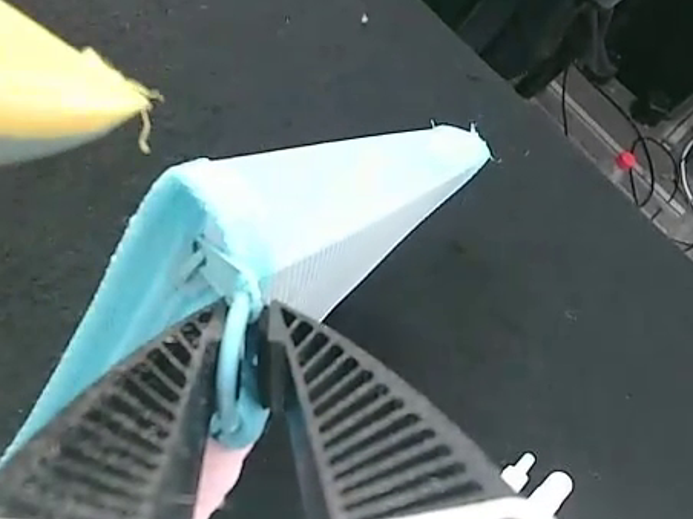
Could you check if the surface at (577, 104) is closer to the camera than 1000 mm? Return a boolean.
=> false
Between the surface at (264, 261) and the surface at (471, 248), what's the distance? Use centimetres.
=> about 26.1 cm
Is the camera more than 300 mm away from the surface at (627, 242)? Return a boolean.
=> true
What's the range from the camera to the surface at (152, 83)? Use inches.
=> about 14.2 in
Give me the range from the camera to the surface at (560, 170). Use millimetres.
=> about 440 mm
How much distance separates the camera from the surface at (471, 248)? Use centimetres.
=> about 39.4 cm
